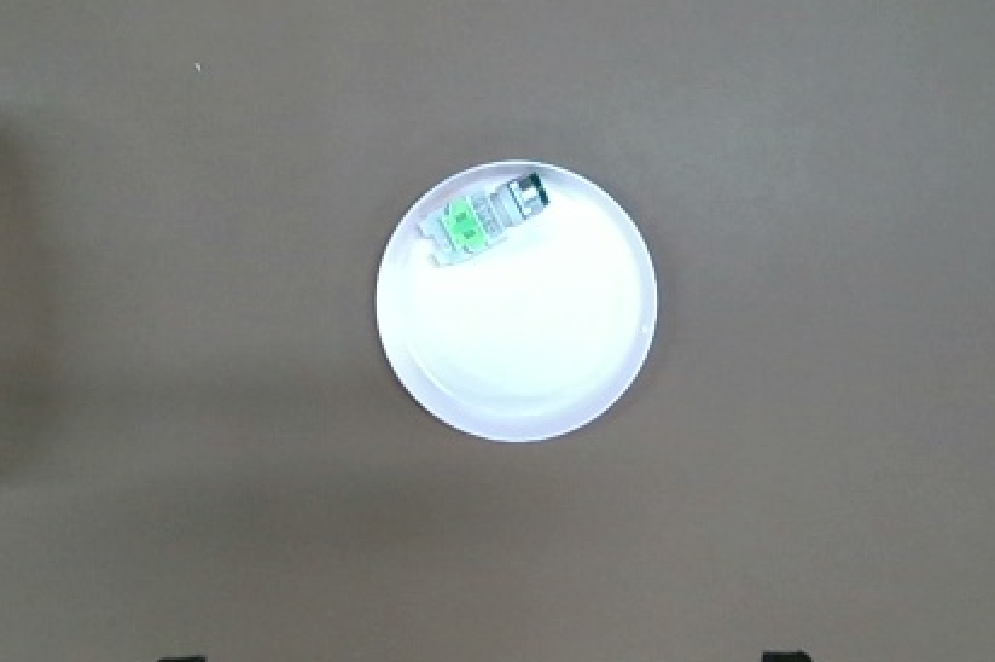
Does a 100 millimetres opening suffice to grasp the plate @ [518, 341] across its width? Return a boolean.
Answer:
False
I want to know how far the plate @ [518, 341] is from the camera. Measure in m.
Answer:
Approximately 0.630 metres
